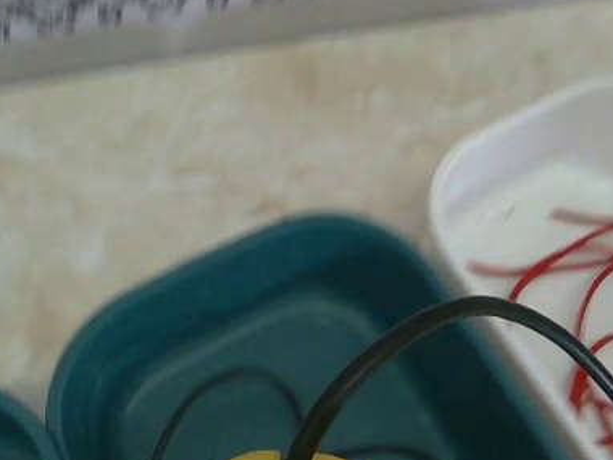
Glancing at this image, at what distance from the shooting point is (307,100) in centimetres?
38.2

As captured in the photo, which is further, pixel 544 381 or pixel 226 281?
pixel 226 281

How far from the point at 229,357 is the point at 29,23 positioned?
0.676 feet

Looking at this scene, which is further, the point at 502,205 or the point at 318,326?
the point at 502,205

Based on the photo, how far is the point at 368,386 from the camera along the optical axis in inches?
11.83

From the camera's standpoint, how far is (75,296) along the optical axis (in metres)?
0.31

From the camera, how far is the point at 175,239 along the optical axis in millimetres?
331

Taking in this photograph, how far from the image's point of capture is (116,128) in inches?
14.14

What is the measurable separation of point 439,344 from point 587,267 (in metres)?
0.12

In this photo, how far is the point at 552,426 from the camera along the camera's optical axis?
242 mm

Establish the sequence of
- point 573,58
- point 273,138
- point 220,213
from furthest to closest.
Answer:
point 573,58 > point 273,138 > point 220,213

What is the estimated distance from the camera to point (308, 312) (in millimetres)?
313

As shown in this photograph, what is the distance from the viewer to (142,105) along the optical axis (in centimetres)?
36.8

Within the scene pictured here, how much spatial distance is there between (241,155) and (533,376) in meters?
0.20

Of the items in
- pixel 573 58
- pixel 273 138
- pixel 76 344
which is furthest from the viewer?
pixel 573 58

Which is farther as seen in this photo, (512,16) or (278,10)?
(512,16)

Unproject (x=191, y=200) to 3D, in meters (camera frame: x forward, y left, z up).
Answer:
(0.343, 0.063, 0.015)

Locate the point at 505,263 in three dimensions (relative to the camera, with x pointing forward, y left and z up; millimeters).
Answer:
(338, -105, -18)

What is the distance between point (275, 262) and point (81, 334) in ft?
0.29

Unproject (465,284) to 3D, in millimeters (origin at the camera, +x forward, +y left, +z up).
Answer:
(266, -66, -23)

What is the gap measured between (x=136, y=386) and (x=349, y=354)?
102 millimetres

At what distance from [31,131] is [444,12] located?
26.7 cm

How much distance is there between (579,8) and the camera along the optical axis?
1.448 feet
